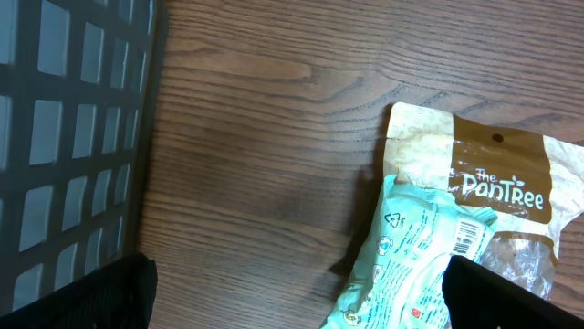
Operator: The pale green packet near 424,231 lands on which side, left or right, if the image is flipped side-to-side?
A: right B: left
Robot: B
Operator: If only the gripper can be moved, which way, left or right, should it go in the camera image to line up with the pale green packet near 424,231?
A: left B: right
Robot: B
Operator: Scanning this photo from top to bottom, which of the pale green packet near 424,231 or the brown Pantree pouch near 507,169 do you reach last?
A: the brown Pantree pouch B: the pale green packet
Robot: B
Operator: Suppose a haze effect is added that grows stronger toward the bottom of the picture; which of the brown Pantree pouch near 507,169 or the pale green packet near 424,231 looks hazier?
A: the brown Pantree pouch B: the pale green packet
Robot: B
